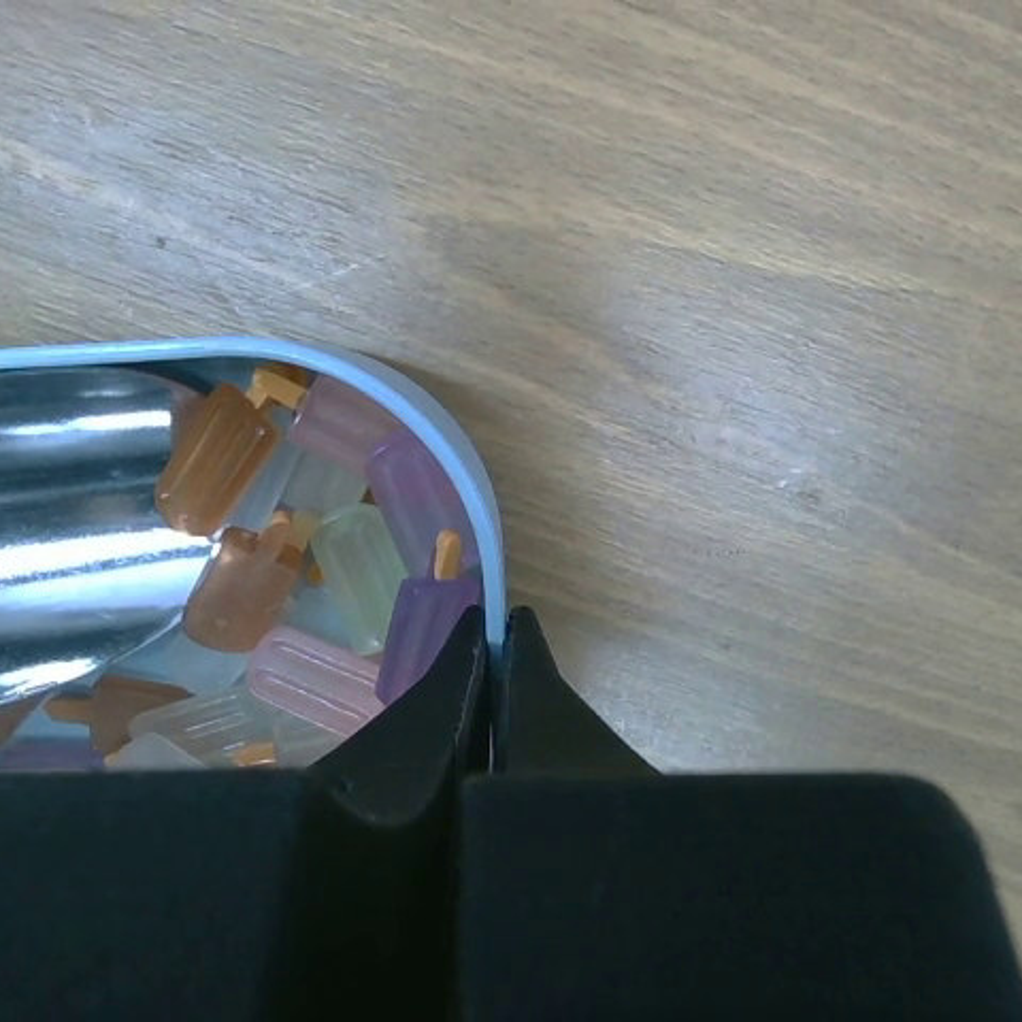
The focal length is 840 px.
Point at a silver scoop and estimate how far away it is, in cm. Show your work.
Position in the image: (13, 558)
Opposite edges: (9, 373), (33, 693)
Apparent size = √((33 − 9)² + (693 − 373)²) = 321 px
Real size ≈ 6.2 cm
Distance = focal length × real size ÷ apparent size = 840 × 6.2 ÷ 321 = 16.2 cm
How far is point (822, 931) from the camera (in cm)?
3.0
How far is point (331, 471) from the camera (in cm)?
15.8
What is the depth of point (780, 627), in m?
0.171
